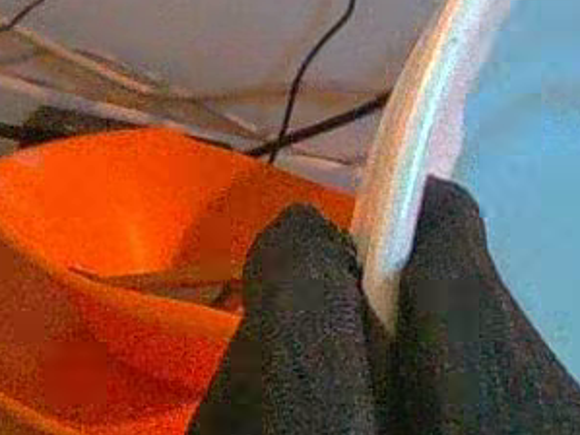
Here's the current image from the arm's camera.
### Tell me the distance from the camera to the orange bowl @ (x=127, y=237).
The camera is separated from the orange bowl @ (x=127, y=237) by 14.0in.

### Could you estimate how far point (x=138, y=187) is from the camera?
Point (x=138, y=187) sits 14.7in from the camera.

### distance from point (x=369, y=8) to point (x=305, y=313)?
The vector from point (x=369, y=8) to point (x=305, y=313) has a length of 17.7in.

